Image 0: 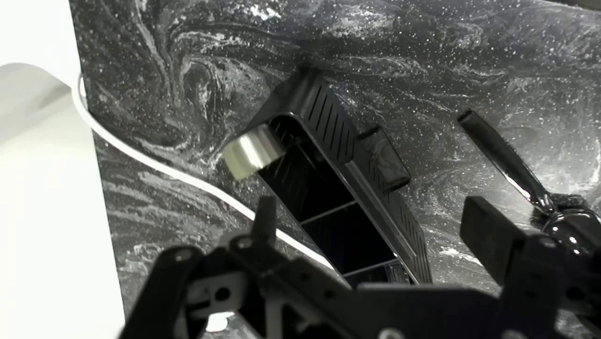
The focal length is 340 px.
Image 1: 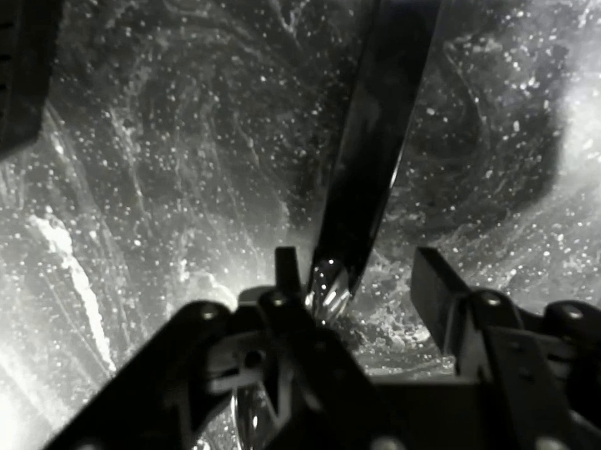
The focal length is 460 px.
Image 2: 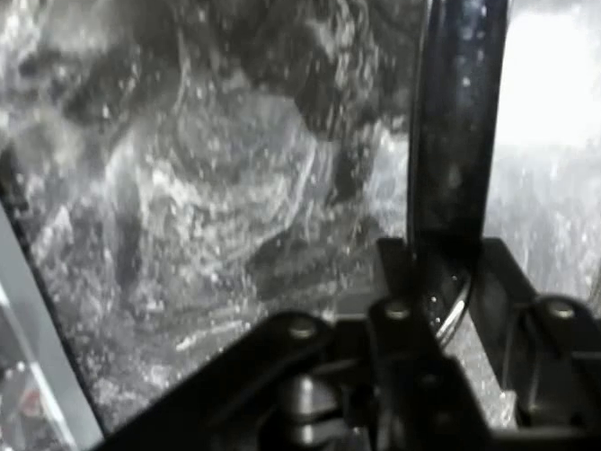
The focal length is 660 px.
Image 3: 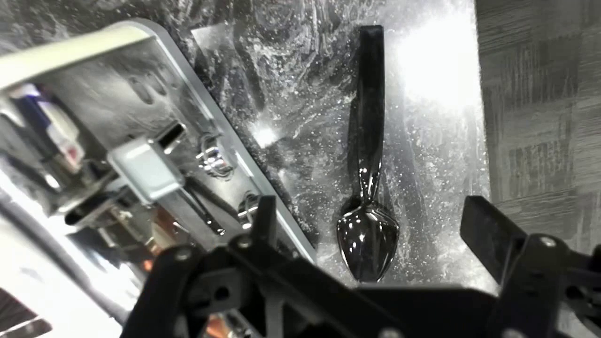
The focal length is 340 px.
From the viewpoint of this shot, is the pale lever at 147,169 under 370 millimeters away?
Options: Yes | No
Yes
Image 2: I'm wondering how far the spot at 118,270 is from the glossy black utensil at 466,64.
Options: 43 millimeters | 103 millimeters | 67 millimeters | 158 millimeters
158 millimeters
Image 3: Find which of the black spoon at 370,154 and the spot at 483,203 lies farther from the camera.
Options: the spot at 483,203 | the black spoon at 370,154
the black spoon at 370,154
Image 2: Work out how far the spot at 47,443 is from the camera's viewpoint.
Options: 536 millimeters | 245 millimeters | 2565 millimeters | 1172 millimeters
245 millimeters
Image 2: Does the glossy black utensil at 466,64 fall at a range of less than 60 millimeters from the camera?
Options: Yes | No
No
